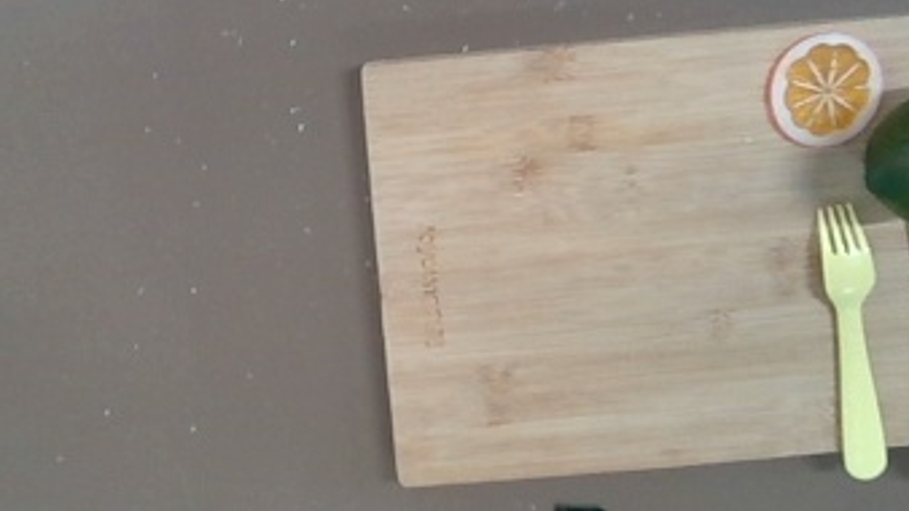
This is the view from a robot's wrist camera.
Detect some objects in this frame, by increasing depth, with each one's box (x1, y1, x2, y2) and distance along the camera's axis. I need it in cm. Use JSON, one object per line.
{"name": "orange slice", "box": [766, 32, 882, 148], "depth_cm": 51.9}
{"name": "yellow fork", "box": [818, 204, 887, 479], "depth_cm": 53.3}

